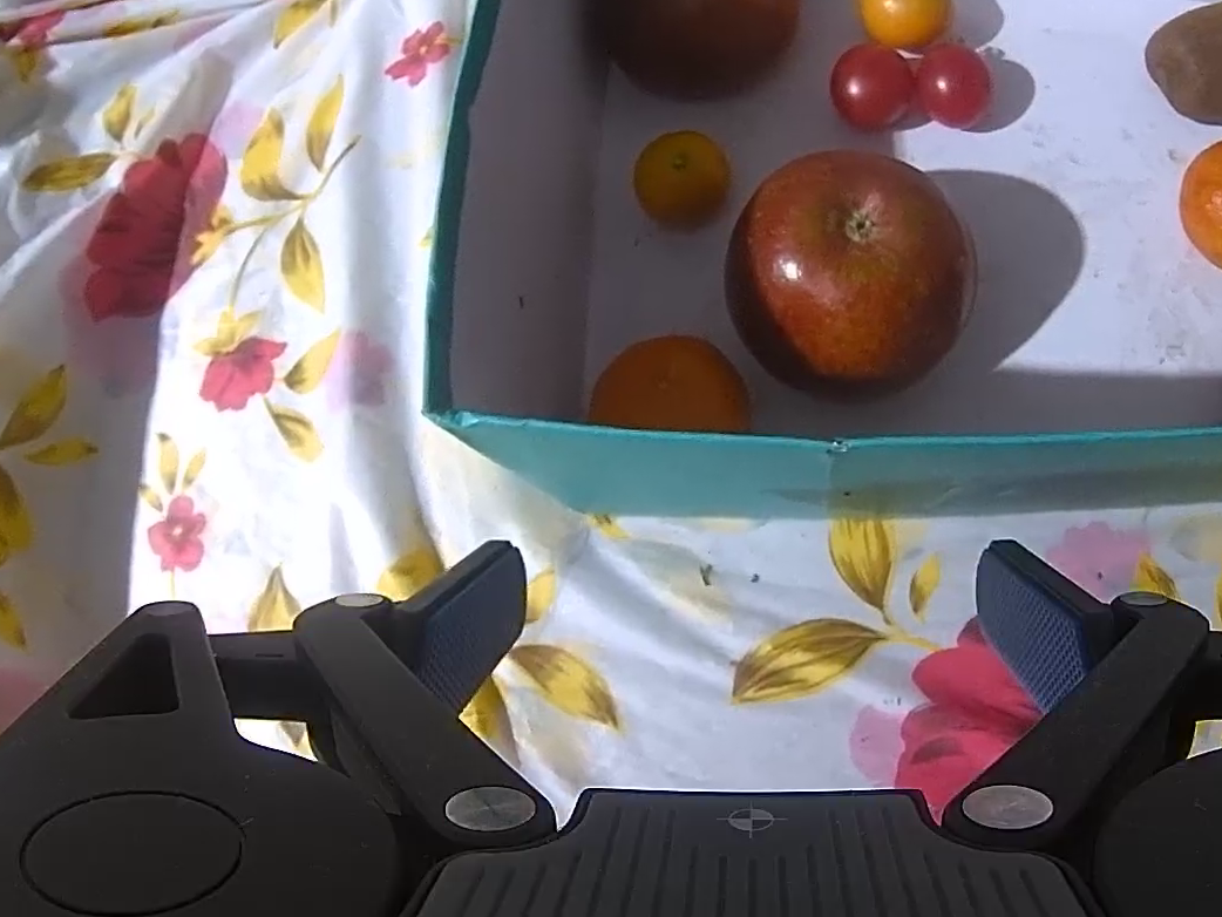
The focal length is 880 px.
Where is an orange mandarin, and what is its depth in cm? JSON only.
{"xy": [672, 381], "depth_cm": 23.9}
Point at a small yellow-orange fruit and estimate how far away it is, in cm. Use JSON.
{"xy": [681, 176], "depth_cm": 26.6}
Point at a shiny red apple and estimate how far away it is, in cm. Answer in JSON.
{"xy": [849, 270], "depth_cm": 22.2}
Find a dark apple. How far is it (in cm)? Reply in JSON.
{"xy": [704, 2], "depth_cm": 26.5}
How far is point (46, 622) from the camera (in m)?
0.247
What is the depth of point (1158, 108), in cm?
29.3
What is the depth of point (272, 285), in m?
0.300
